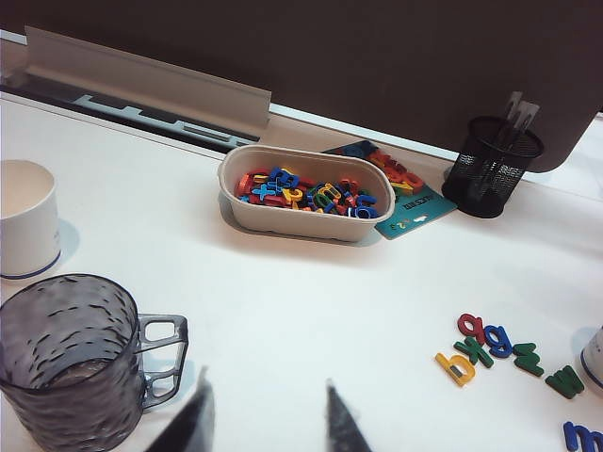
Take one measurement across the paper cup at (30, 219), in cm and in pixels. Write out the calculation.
True span ≈ 9.4 cm
Opposite edges: (30, 161), (30, 276)
Apparent span = 276 − 161 = 115 px
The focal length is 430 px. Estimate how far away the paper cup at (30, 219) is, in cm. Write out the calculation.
Depth = focal length × true span / apparent span = 430 × 9.4 / 115 = 35.1 cm
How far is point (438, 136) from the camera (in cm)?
61.3
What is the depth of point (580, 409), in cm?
36.6
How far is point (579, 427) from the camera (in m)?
0.348
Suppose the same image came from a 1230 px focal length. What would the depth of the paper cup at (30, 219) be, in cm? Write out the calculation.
Depth = focal length × true span / apparent span = 1230 × 9.4 / 115 = 100.5 cm
